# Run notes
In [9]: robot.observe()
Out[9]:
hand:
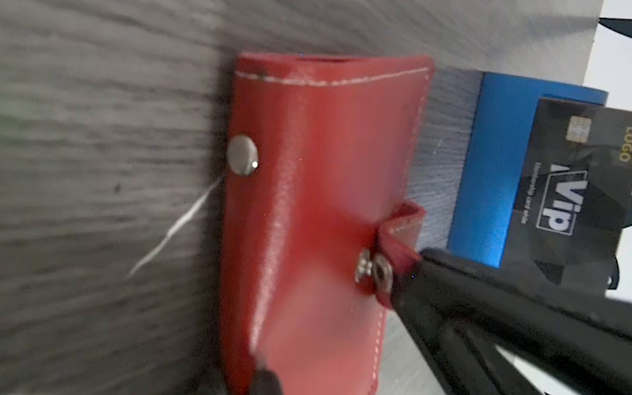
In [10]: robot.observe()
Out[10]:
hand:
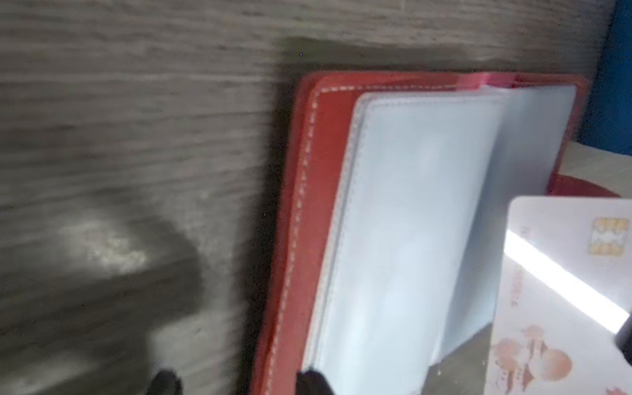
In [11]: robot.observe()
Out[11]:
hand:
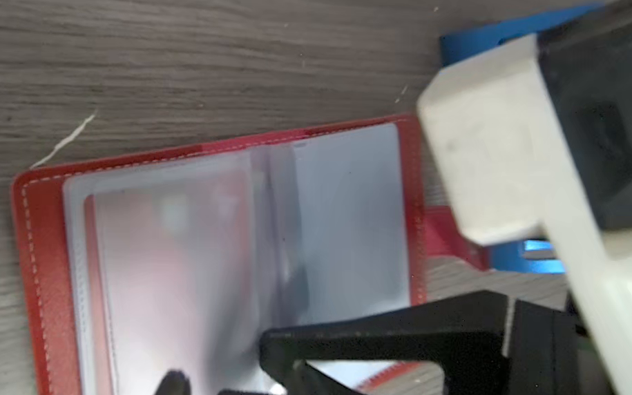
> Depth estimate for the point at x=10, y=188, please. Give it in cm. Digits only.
11.7
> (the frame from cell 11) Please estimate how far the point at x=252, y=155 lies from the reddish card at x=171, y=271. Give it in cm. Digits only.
4.7
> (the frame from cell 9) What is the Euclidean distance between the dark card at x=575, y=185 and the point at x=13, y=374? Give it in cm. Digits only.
24.8
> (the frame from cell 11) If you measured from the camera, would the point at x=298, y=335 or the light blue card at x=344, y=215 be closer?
point at x=298, y=335
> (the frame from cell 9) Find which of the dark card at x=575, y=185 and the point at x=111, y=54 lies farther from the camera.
dark card at x=575, y=185
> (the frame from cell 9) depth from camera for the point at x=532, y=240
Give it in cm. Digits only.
25.5
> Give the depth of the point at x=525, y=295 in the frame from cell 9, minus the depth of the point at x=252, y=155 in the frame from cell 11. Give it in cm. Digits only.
-5.0
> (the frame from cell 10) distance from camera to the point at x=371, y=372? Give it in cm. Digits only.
14.6
